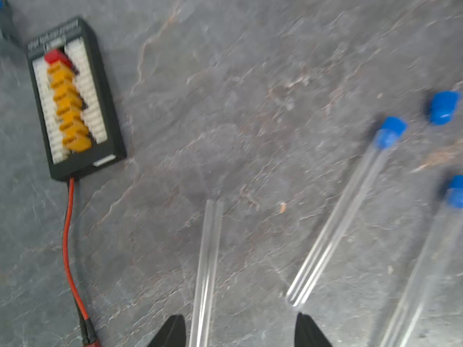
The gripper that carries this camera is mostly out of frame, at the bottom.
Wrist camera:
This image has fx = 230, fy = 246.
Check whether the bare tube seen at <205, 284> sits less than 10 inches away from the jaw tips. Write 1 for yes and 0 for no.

1

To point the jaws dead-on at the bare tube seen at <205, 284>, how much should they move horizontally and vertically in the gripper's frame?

1.1 inches to the left, then 2.5 inches down

